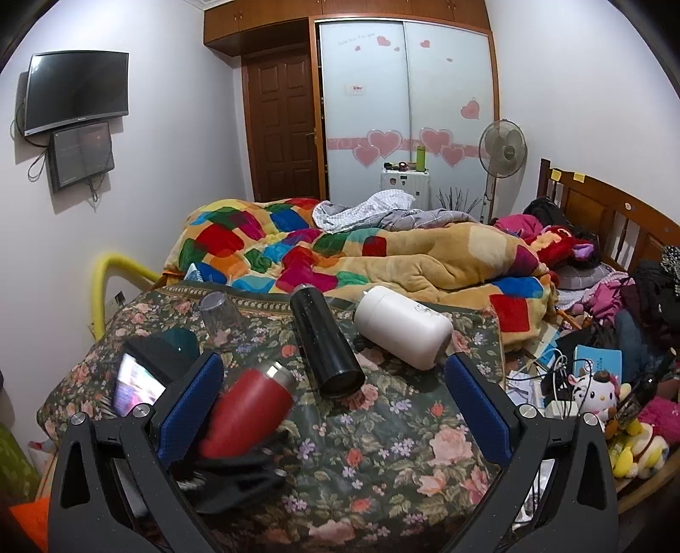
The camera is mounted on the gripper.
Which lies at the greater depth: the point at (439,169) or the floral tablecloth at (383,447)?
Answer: The point at (439,169).
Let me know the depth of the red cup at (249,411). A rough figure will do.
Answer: 19 centimetres.
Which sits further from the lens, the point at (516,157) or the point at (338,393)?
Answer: The point at (516,157).
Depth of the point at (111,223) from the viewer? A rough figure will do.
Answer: 104 centimetres.
